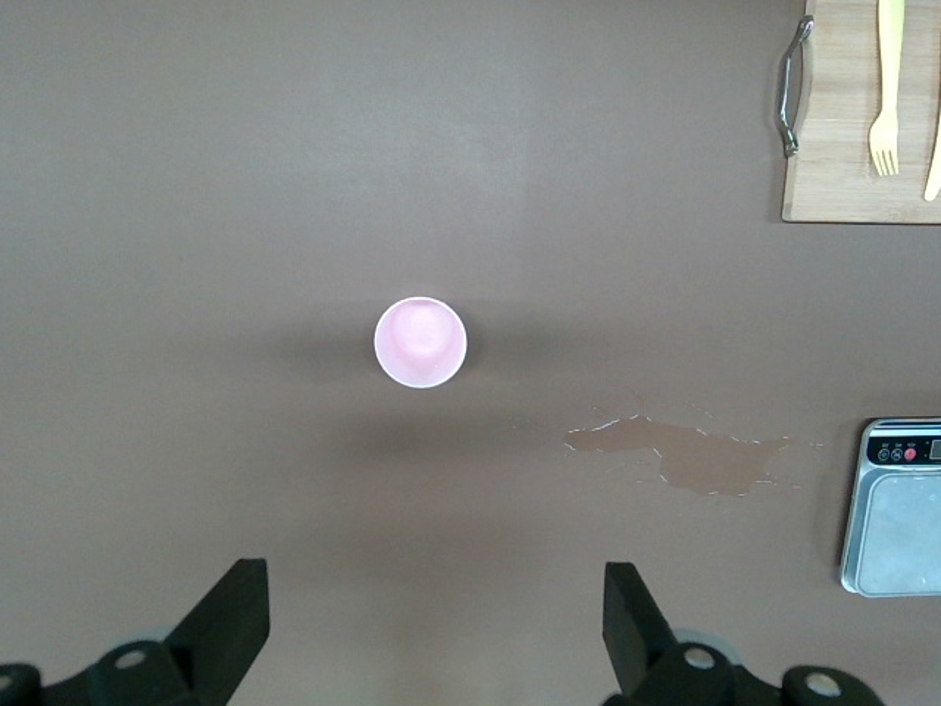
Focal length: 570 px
the pink cup located at column 419, row 341 offset from fingertips along pointing direction = 39 cm
side offset from the gripper to the pink cup located at column 419, row 341 = Left 4 cm
TCP vertical move in camera frame for the pink cup located at column 419, row 341 = Up
